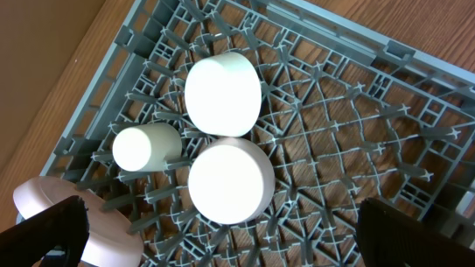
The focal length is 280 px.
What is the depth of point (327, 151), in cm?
40.7
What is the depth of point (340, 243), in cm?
38.4
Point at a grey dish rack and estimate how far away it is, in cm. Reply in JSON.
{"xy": [378, 127], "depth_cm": 39.1}
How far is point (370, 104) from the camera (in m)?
0.40
